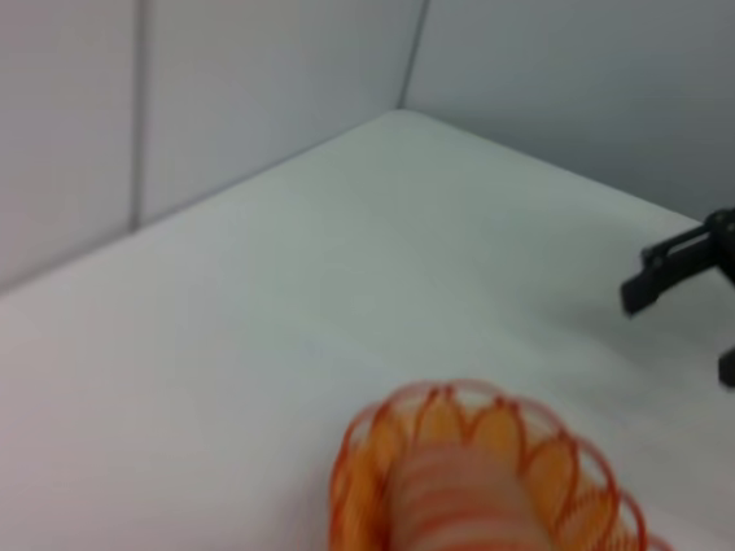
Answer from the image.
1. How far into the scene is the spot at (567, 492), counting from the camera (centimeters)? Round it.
35 centimeters, roughly.
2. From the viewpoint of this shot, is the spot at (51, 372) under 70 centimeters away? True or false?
true
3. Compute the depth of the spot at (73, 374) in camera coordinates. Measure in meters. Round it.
Maybe 0.38 meters.
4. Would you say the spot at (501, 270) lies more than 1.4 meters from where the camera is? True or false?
false
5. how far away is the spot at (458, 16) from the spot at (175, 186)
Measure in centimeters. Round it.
Roughly 37 centimeters.
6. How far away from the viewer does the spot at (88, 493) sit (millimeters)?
About 327 millimeters from the camera.
